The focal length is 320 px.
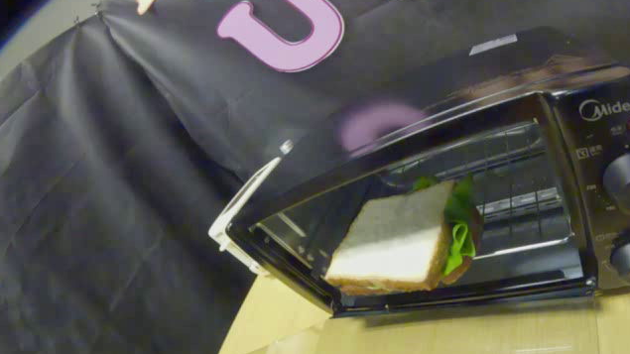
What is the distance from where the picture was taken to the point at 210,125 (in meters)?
0.905

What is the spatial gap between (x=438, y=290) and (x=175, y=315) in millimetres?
751

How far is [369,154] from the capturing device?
0.609 feet

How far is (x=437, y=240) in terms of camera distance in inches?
8.22

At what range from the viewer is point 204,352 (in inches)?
29.11

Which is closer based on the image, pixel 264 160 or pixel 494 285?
pixel 494 285

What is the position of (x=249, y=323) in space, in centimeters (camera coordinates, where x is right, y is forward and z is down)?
(-13.5, 53.1, 29.0)

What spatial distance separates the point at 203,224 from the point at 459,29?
81.0 cm

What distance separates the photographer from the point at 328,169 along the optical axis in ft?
0.691

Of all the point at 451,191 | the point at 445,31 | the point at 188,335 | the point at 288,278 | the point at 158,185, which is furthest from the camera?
the point at 158,185

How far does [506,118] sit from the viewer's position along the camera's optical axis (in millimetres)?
133

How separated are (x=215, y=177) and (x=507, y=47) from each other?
85.1 cm

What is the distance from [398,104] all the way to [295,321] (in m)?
0.368

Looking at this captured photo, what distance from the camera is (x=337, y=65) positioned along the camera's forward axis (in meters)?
0.688

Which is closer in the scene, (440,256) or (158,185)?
(440,256)

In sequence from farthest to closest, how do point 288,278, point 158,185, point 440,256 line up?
point 158,185 → point 288,278 → point 440,256

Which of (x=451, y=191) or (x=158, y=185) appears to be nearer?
(x=451, y=191)

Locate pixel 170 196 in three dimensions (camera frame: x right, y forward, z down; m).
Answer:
(-0.408, 0.852, 0.034)

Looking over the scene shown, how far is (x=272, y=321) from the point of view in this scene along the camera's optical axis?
48.0cm

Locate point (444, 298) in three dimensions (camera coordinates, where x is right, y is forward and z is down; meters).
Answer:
(0.109, 0.242, 0.118)

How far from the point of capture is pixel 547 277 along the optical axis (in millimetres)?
185

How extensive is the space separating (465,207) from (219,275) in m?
0.783

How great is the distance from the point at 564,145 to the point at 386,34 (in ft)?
1.844
